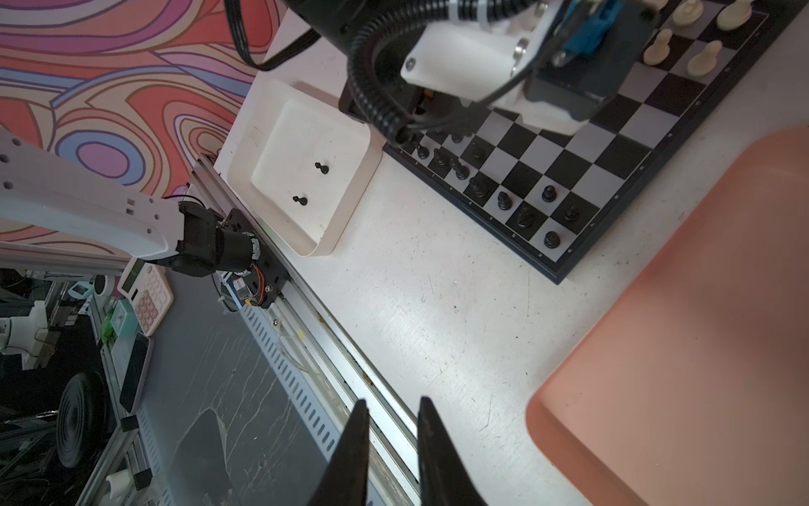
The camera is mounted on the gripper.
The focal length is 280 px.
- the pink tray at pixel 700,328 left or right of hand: right
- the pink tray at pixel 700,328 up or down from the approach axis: down
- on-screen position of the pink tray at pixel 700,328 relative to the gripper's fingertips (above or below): above
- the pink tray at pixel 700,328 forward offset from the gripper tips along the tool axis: 10 cm
